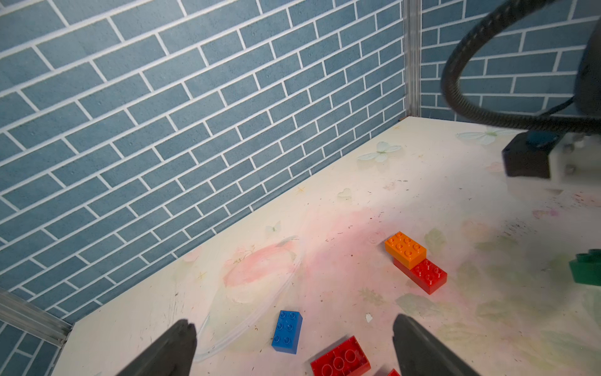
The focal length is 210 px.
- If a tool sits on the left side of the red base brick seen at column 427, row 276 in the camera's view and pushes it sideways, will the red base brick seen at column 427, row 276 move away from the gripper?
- Yes.
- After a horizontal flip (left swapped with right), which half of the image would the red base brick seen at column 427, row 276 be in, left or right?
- Left.
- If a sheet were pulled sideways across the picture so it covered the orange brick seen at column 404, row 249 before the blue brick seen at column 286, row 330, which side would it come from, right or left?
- Right.
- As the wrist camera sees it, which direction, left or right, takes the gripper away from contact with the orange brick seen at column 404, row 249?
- Left.
